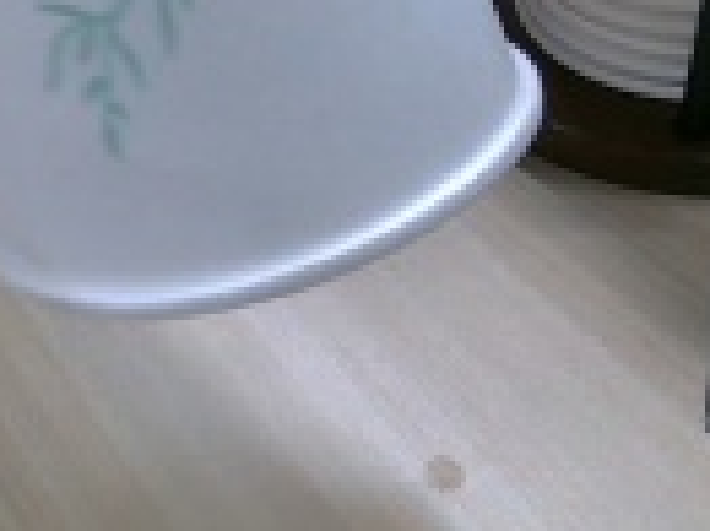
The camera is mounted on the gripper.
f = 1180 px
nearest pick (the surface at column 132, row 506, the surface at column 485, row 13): The surface at column 485, row 13
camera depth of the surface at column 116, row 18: 11.3 centimetres
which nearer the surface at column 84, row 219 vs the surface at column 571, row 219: The surface at column 84, row 219
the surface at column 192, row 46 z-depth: 11.5 centimetres
